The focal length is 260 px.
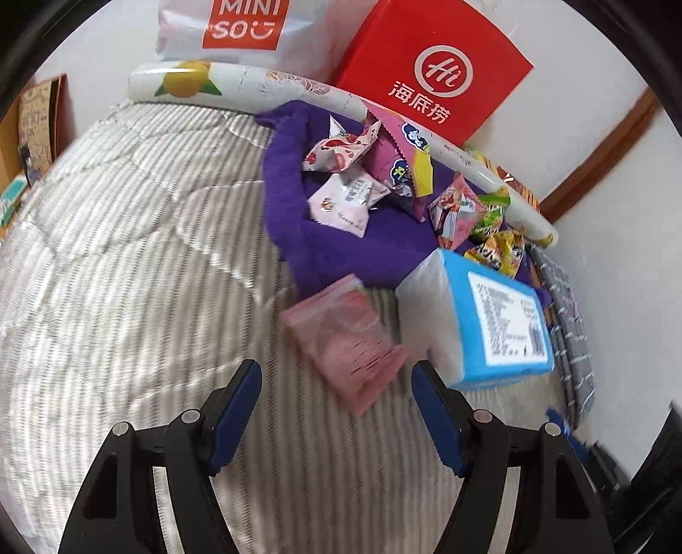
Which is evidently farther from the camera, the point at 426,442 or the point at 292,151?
the point at 292,151

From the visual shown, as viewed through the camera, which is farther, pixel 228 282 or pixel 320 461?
pixel 228 282

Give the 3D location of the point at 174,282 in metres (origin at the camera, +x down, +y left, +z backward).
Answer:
(-0.008, 0.098, -0.136)

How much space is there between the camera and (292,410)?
13.4cm

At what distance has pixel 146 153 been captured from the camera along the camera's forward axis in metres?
0.165

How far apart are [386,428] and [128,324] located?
168 mm

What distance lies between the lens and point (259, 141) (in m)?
0.232

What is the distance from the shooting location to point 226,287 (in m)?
0.151

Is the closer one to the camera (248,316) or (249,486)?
(249,486)

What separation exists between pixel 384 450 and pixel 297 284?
11.6 cm

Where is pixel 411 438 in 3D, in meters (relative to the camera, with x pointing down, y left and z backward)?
(0.096, -0.051, -0.153)

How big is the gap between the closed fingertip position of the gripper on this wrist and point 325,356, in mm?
11

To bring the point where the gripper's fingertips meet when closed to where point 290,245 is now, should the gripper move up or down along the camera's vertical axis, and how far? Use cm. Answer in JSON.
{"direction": "up", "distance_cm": 6.3}

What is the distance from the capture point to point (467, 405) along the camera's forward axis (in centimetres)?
7.8

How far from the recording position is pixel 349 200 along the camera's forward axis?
196 millimetres

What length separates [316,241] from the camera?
0.480ft

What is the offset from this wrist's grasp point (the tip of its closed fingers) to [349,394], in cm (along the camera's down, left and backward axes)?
(2.1, -0.8, -1.0)

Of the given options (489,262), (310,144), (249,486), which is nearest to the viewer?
(249,486)

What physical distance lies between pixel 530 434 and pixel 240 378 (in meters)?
0.110

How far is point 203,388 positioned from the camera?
118mm

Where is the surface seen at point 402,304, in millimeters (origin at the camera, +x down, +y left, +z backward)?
(6, -49, -193)

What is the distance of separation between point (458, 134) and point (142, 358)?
465 millimetres

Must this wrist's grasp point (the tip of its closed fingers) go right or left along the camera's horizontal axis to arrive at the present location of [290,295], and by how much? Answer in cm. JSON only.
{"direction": "left", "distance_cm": 2.9}

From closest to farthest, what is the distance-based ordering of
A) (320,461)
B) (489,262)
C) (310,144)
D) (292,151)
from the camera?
1. (320,461)
2. (292,151)
3. (310,144)
4. (489,262)

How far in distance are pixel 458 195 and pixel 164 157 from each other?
0.934ft

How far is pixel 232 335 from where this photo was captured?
0.140 metres

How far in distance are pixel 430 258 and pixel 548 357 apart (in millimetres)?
158
